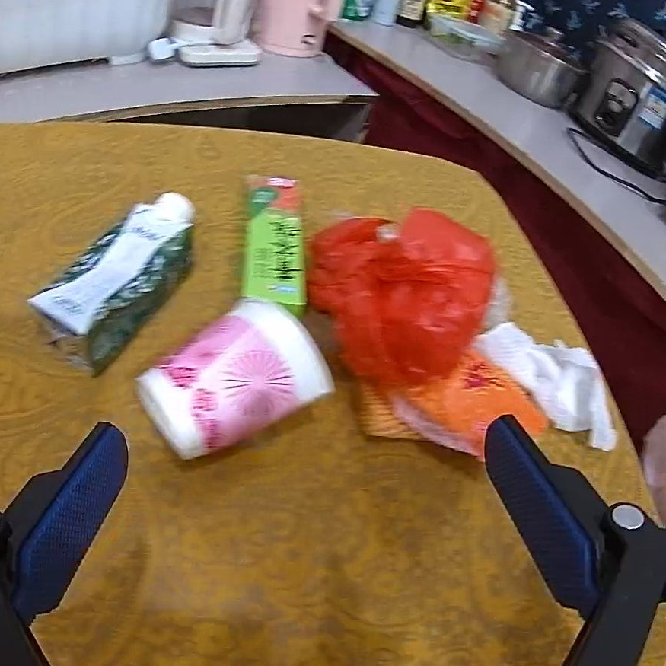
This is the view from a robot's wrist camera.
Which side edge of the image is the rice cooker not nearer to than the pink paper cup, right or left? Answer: left
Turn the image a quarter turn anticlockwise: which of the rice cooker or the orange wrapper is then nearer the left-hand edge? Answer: the rice cooker
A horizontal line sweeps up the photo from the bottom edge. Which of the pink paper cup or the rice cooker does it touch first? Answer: the pink paper cup
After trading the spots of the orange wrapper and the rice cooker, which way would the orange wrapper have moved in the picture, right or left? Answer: right
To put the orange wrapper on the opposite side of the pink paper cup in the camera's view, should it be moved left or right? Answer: left
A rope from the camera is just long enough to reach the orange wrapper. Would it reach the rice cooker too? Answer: no
